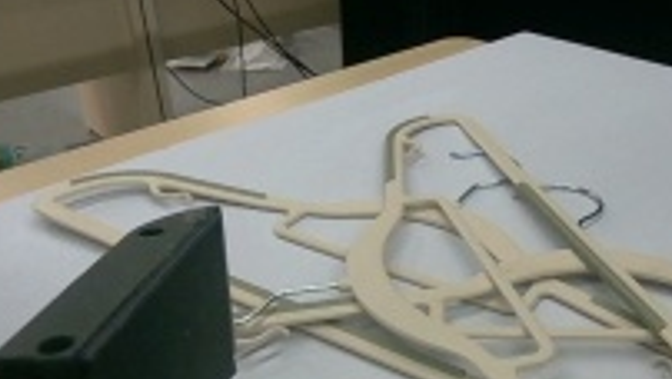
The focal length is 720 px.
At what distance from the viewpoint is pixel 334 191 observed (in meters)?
0.448

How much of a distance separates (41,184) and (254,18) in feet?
4.440

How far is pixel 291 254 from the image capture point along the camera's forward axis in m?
0.389

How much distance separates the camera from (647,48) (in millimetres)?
1083

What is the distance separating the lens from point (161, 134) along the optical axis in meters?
0.596

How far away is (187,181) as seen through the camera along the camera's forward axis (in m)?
0.464

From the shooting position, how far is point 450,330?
12.42 inches

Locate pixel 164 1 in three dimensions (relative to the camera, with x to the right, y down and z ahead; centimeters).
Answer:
(-37.3, -41.8, 167.9)

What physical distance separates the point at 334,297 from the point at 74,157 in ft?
0.965

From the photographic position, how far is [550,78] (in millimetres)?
595

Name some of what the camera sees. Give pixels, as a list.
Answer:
- hangers (520,330)

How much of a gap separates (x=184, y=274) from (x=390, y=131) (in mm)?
435

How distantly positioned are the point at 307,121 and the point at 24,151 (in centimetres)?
166.9

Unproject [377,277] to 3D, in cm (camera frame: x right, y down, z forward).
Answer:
(2.2, 4.4, 36.1)

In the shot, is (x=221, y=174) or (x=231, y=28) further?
(x=231, y=28)

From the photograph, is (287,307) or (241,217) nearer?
(287,307)

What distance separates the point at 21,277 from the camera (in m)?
0.393

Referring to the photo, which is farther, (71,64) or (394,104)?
(71,64)
